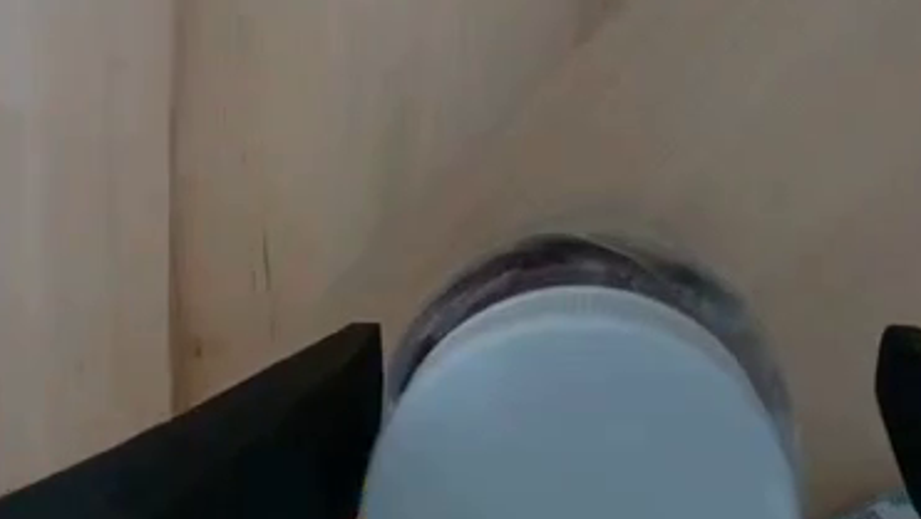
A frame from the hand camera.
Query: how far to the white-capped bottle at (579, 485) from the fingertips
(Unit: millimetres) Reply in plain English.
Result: The white-capped bottle at (579, 485) lies roughly 27 mm from the fingertips.
